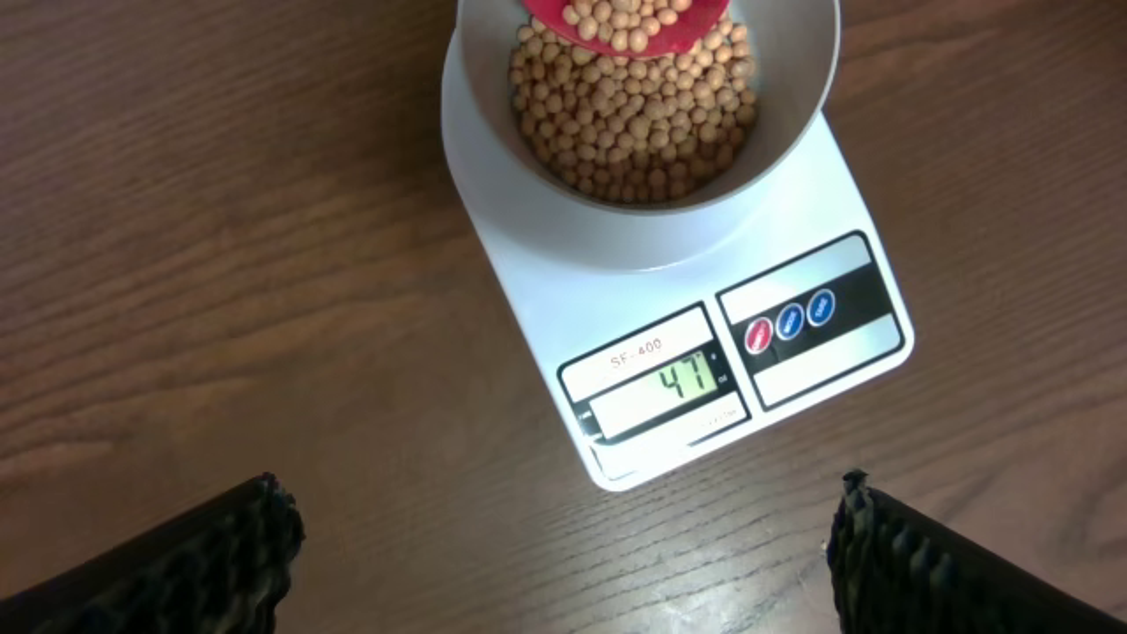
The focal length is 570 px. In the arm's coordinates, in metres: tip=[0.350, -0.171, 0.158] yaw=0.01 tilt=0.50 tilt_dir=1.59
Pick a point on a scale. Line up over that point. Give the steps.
Scale: at (710, 316)
Going straight down, the gripper lands at: (568, 415)
Error right in the picture: about 0.058 m
Error up in the picture: about 0.042 m
Picture right, in the arm's axes = (cos(yaw), sin(yaw)) = (cos(0.01), sin(0.01)) = (1.000, 0.010)
Picture up, in the arm's axes = (-sin(yaw), cos(yaw)) = (-0.010, 1.000)
Move = error right * picture right + error up * picture up = 0.058 * (1.000, 0.010) + 0.042 * (-0.010, 1.000) = (0.058, 0.043) m
Target = tip + move = (0.350, -0.171) + (0.058, 0.043) = (0.408, -0.128) m
Distance to move = sqrt(0.058^2 + 0.043^2) = 0.072 m
Lined up already (within 0.02 m)? 0.072 >= 0.02, so no
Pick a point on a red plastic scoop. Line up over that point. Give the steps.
Red plastic scoop: at (675, 43)
Going straight down, the gripper lands at: (568, 415)
Error right in the picture: about 0.032 m
Error up in the picture: about 0.123 m
Picture right, in the arm's axes = (cos(yaw), sin(yaw)) = (cos(0.01), sin(0.01)) = (1.000, 0.010)
Picture up, in the arm's axes = (-sin(yaw), cos(yaw)) = (-0.010, 1.000)
Move = error right * picture right + error up * picture up = 0.032 * (1.000, 0.010) + 0.123 * (-0.010, 1.000) = (0.031, 0.123) m
Target = tip + move = (0.350, -0.171) + (0.031, 0.123) = (0.381, -0.048) m
Distance to move = sqrt(0.031^2 + 0.123^2) = 0.127 m
Lined up already (within 0.02 m)? 0.127 >= 0.02, so no
